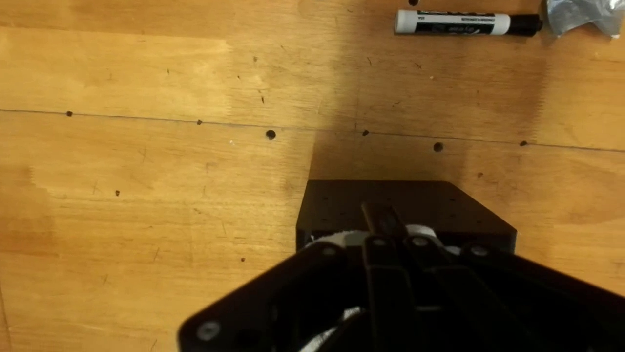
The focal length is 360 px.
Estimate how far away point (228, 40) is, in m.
0.326
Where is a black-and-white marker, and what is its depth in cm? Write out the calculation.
Location: (422, 22)
Opposite edges: (395, 21), (542, 24)
Span in pixels = sqrt((542 - 395)**2 + (24 - 21)**2) = 147 px
Actual span ~ 12.1 cm
Distance = focal length * actual span / span in pixels = 360 * 12.1 / 147 = 29.6 cm
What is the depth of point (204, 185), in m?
0.359
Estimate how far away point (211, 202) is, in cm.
36.2
